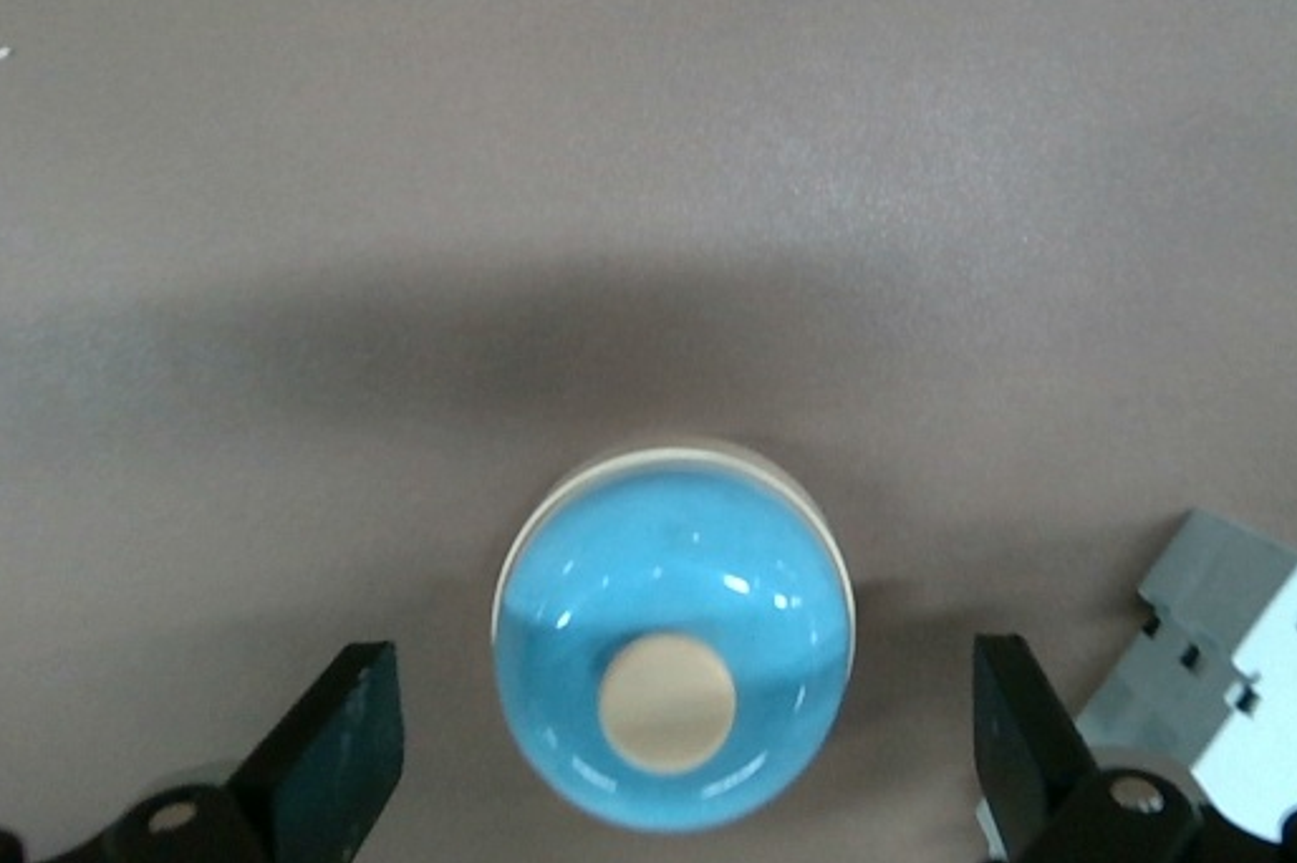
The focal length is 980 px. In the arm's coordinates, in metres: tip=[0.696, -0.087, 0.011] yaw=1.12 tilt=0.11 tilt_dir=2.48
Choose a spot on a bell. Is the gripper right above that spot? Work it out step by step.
Bell: pixel (672, 672)
Where the gripper would land: (685, 657)
Offset right in the picture ≈ -0.002 m
Offset up in the picture ≈ 0.006 m
Picture right, in the arm's axes = (cos(yaw), sin(yaw)) = (cos(1.12), sin(1.12)) = (0.436, 0.900)
Picture up, in the arm's axes = (-sin(yaw), cos(yaw)) = (-0.900, 0.436)
Move = offset right × picture right + offset up × picture up = -0.002 × (0.436, 0.900) + 0.006 × (-0.900, 0.436) = (-0.006, 0.001) m
Target = tip + move = (0.696, -0.087) + (-0.006, 0.001) = (0.690, -0.086) m
Length of the move = √((-0.006)² + 0.001²) = 0.006 m
Lined up (within 0.02 m)? 0.006 < 0.02, so yes
